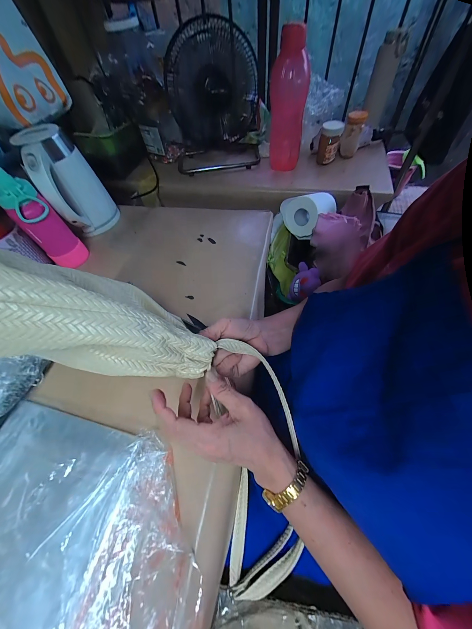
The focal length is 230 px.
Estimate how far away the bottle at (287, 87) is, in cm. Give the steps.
Endpoints: (296, 22), (280, 171)
Real size ≈ 44.8 cm
Size in pixels = √((296 - 280)² + (171 - 22)²) = 150 px
Distance from the camera = focal length · real size / size in pixels = 230 · 44.8 / 150 = 68.7 cm
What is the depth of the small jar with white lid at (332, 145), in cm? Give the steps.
Endpoints: (335, 120), (322, 165)
Real size ≈ 15.3 cm
Size in pixels = √((335 - 322)² + (165 - 120)²) = 47 px
Distance from the camera = focal length · real size / size in pixels = 230 · 15.3 / 47 = 74.9 cm
